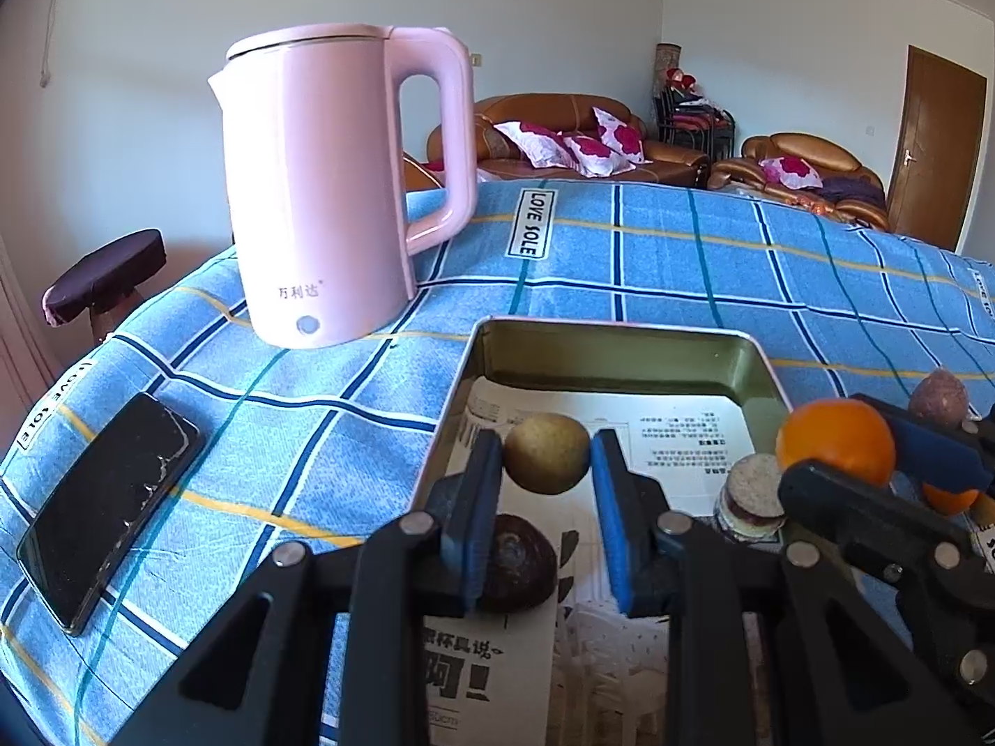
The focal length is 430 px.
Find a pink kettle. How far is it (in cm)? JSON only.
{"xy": [334, 186], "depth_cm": 23.3}
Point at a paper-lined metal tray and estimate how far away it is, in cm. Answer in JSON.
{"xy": [614, 339], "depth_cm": 22.3}
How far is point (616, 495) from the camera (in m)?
0.09
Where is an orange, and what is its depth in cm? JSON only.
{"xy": [836, 439], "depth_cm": 8.6}
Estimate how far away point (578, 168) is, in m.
2.25
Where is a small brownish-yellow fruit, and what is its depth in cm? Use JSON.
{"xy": [546, 452], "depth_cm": 11.7}
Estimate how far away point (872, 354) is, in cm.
27.8
